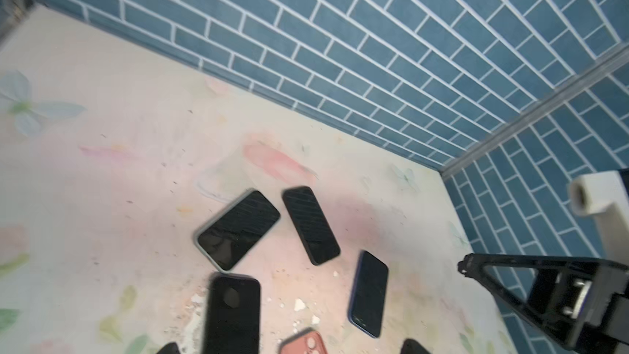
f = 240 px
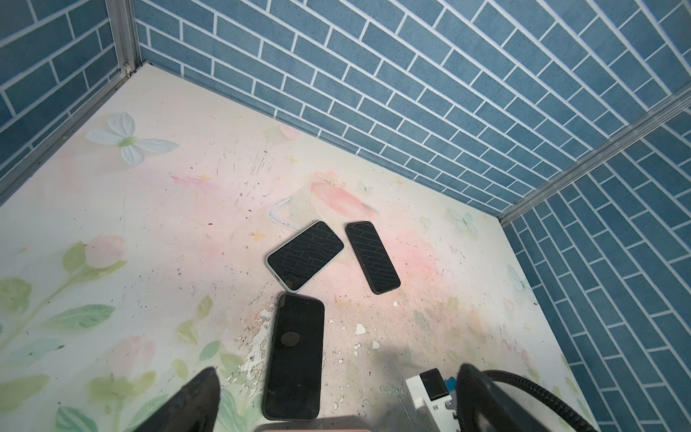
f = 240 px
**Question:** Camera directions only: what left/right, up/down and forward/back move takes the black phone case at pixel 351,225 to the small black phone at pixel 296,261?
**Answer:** left 99 mm, down 60 mm, back 102 mm

